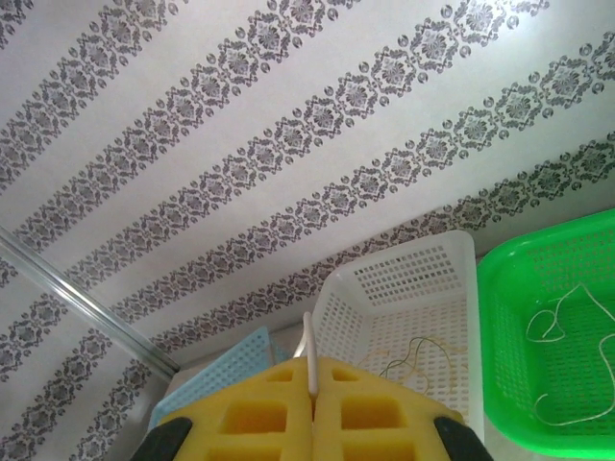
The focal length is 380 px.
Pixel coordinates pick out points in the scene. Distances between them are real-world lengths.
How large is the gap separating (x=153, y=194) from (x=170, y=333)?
421 mm

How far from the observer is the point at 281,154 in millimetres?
623

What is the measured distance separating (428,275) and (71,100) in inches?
25.89

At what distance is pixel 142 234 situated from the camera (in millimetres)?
782

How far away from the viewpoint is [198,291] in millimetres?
856

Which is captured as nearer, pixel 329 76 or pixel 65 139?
pixel 329 76

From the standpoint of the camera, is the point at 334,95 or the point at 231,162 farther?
the point at 231,162

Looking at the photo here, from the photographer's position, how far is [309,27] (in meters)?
0.504

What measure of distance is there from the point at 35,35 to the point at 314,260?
1.920ft

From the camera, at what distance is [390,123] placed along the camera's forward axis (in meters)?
0.563

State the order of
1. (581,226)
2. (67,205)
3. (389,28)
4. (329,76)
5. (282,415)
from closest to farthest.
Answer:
(282,415) → (581,226) → (389,28) → (329,76) → (67,205)

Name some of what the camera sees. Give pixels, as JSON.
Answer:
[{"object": "white cable", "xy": [555, 320]}]

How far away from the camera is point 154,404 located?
0.981 m

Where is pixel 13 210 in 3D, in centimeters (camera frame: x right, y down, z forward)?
(-62.6, -5.1, 79.6)

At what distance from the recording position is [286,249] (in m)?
0.741

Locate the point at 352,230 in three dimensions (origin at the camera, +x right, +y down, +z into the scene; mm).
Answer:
(81, -8, 688)

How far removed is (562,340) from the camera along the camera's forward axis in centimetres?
44.8

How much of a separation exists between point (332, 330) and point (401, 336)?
0.366 ft
